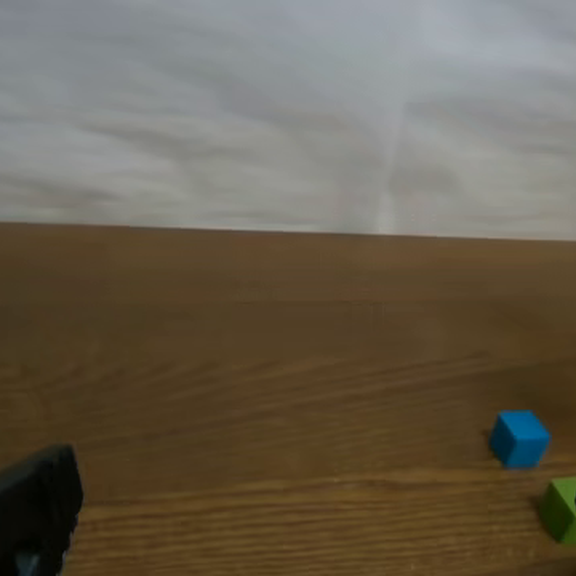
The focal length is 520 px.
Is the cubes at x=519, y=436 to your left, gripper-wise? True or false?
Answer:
False.
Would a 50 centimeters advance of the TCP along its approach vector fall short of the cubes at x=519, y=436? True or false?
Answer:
False.
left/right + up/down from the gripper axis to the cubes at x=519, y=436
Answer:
12.0 centimeters right, then 17.1 centimeters down.
